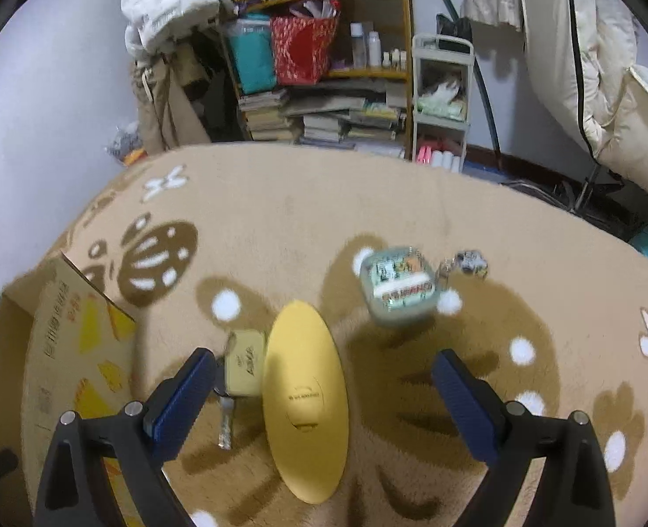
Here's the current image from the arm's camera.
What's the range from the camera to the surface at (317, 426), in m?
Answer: 0.148 m
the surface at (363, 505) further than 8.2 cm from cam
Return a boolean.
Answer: True
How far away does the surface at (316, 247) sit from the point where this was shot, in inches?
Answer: 9.5 in
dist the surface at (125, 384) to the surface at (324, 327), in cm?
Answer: 17.6 cm
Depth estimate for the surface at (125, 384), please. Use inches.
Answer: 6.4 in
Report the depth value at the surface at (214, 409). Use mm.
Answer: 160 mm
